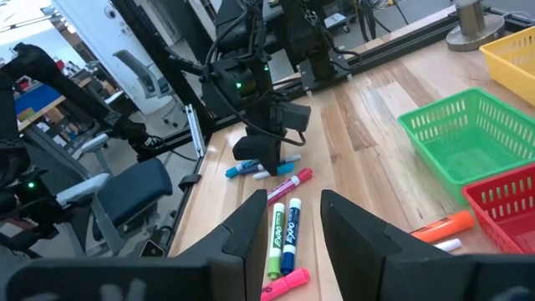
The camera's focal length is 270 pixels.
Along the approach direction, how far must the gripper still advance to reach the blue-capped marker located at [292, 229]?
Around 8.9 in
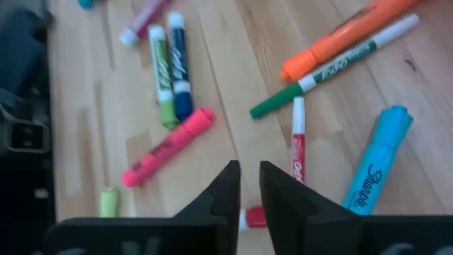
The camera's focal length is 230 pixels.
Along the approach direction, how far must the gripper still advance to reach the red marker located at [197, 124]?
Around 4.2 in
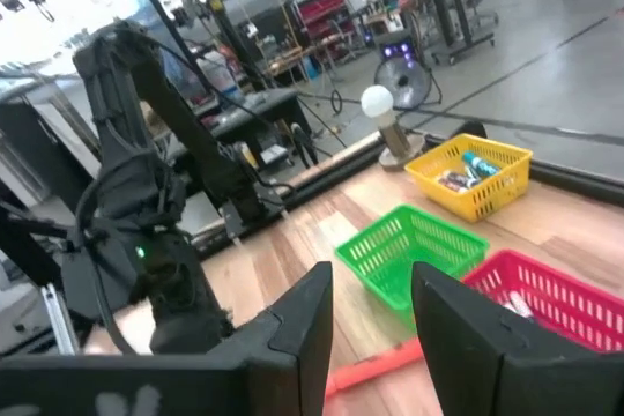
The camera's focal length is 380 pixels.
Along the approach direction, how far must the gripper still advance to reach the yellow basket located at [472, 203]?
Around 13.3 in
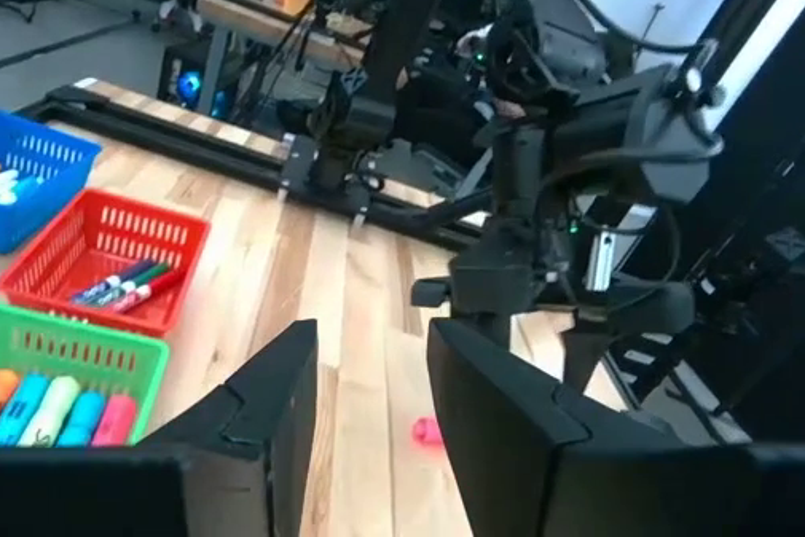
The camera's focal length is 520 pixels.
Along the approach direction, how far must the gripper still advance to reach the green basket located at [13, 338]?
Around 7.1 in
